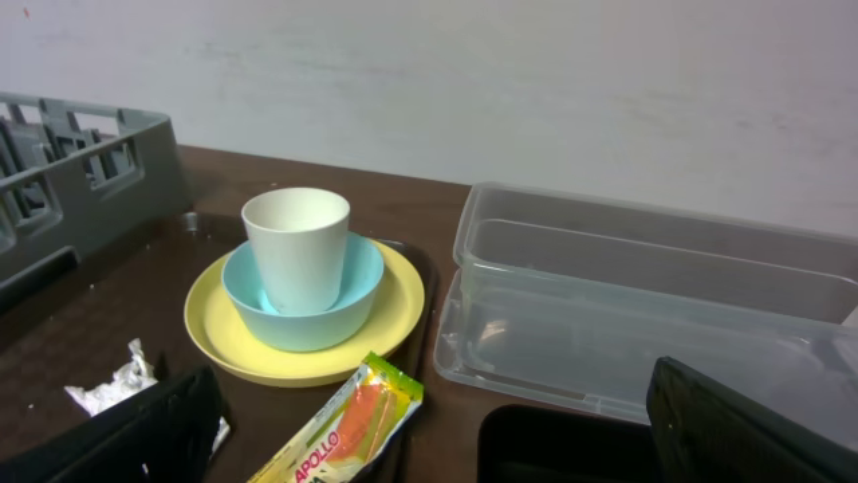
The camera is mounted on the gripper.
**To protect a centred gripper from the round yellow plate near x=270, y=366, on which side should a bumper pad go, left or right?**
left

**If this photo were flipped horizontally, which side would the round yellow plate near x=270, y=366 be on, left or right?**
right

